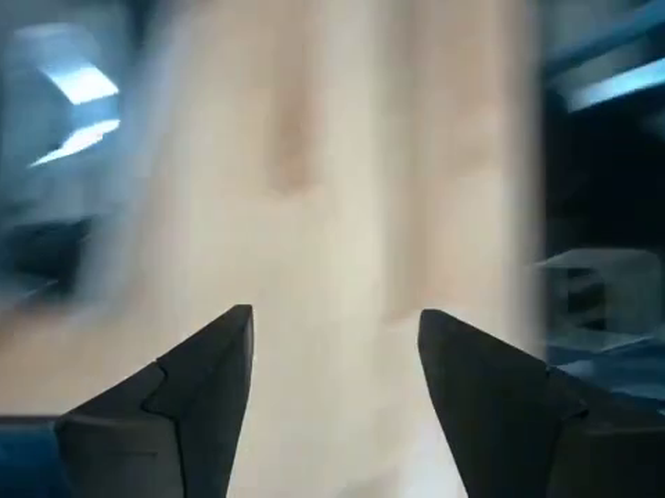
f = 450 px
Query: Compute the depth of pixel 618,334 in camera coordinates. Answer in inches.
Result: Pixel 618,334 is at a depth of 9.2 in.
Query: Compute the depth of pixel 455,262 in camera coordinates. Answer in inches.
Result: Pixel 455,262 is at a depth of 9.4 in.
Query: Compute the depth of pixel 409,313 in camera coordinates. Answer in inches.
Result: Pixel 409,313 is at a depth of 8.7 in.
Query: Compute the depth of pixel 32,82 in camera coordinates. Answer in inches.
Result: Pixel 32,82 is at a depth of 5.2 in.
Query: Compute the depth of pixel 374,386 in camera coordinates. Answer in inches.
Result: Pixel 374,386 is at a depth of 8.1 in.
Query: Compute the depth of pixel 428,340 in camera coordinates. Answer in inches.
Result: Pixel 428,340 is at a depth of 4.0 in.
